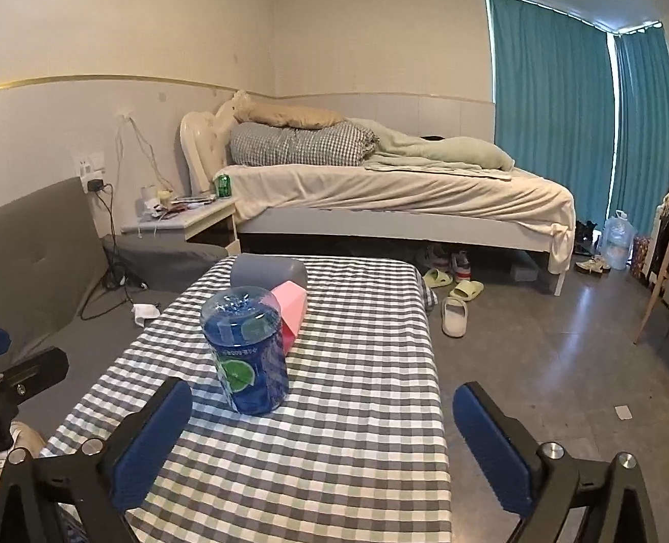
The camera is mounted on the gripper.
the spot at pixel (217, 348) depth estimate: 24 centimeters
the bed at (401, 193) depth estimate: 148 centimeters
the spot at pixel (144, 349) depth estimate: 36 centimeters
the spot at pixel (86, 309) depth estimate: 83 centimeters
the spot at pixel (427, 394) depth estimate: 30 centimeters
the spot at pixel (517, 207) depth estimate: 134 centimeters
